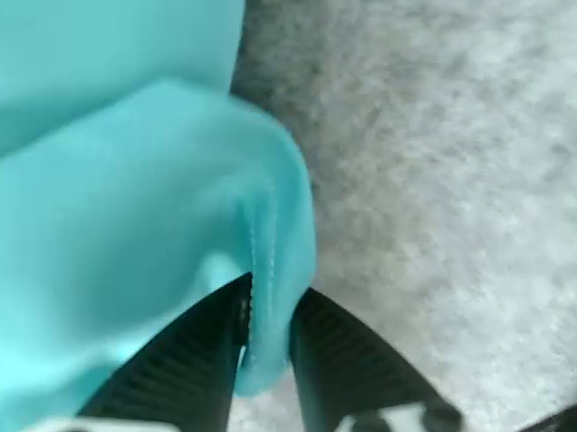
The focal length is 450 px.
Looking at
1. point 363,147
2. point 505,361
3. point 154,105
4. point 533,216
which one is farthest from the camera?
point 505,361

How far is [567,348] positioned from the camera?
18.9 cm

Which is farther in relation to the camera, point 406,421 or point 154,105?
point 154,105

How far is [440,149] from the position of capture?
120mm

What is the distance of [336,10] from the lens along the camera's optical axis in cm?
9.5

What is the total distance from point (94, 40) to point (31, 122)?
2.4 centimetres

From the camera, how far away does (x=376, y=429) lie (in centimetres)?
7.4

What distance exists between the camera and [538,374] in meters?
0.200

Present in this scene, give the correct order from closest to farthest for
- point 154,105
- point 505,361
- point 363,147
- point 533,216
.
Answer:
1. point 154,105
2. point 363,147
3. point 533,216
4. point 505,361

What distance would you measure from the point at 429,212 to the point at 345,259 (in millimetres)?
30

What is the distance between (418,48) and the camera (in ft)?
0.334

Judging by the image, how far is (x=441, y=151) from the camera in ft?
0.397

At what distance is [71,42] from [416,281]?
0.122m

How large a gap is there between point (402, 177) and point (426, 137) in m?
0.013

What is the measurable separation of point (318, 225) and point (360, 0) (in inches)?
2.50

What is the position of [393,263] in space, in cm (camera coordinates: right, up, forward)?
(3.4, -1.6, 14.8)

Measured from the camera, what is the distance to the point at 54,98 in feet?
0.310

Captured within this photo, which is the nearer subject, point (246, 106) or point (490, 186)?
point (246, 106)

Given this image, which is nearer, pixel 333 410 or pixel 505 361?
pixel 333 410

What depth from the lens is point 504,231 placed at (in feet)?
0.468

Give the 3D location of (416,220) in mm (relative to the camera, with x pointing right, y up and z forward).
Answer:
(39, -1, 137)

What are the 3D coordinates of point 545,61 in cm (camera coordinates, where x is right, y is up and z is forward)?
(6.1, 3.7, 10.6)

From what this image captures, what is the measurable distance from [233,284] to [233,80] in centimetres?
5.4
